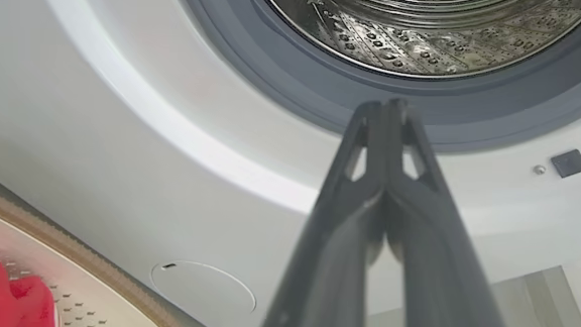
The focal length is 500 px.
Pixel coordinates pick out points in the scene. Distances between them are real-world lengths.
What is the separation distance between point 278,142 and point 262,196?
5.0 cm

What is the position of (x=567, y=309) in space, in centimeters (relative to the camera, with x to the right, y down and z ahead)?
(97.4, 52.9, 169.0)

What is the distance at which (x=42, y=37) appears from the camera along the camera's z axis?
376 millimetres

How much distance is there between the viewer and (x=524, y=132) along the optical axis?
0.35 metres

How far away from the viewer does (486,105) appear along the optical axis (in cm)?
36.1

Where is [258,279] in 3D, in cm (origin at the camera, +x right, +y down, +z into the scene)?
(-2.9, 11.3, 53.4)

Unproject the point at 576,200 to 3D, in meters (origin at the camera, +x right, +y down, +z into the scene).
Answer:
(0.226, 0.033, 0.368)

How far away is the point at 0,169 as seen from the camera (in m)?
0.51

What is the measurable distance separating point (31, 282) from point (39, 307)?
2.2 cm

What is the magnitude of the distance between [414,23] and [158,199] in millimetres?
435

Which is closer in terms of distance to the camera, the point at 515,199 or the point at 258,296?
the point at 515,199

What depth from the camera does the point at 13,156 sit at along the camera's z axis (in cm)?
48.6

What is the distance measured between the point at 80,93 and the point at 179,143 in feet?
0.26

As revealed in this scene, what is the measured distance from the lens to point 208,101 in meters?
0.41

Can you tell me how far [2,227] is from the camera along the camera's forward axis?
16.03 inches

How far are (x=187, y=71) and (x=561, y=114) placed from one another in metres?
0.28

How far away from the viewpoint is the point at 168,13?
35.8cm

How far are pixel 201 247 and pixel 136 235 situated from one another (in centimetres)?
6.4

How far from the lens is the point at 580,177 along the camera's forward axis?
361 mm
